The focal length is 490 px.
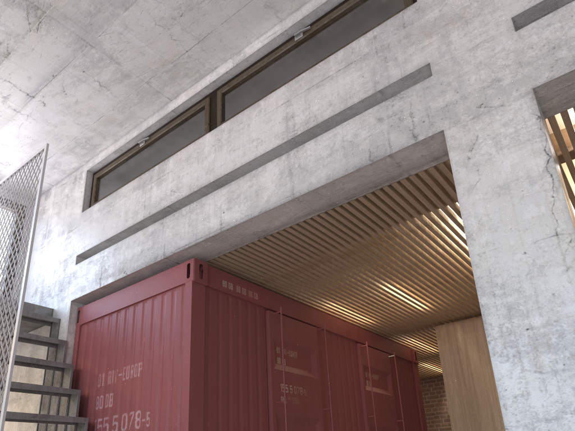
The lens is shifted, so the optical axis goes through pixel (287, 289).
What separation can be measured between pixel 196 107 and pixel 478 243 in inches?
137

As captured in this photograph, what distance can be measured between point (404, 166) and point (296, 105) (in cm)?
114

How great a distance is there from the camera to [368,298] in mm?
5911

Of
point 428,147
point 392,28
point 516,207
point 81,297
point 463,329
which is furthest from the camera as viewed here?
point 463,329

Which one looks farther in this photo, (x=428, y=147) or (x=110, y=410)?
(x=110, y=410)

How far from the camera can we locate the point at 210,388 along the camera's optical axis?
14.1 ft

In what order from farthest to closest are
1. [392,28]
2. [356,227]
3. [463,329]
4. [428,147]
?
[463,329], [356,227], [392,28], [428,147]

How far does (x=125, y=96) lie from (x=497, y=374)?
15.1 ft

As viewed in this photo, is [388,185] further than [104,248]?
No

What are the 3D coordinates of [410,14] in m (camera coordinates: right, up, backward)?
(0.88, 1.98, -3.53)

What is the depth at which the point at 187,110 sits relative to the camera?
5215 millimetres

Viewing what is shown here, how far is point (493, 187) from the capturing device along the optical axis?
9.17 feet

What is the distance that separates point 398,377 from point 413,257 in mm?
3059

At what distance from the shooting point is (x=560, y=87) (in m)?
2.81

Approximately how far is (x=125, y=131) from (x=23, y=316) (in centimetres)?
237

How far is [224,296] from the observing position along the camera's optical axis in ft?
15.6

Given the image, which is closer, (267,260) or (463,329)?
(267,260)

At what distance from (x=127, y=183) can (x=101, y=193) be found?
604 mm

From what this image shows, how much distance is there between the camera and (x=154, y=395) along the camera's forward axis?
4.35 meters

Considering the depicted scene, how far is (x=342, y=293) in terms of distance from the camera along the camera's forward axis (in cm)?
571

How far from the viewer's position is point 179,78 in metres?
5.02

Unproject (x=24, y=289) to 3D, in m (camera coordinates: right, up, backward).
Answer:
(-2.13, 0.00, -3.98)

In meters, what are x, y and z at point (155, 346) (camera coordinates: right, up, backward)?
(-1.21, -0.52, -4.52)
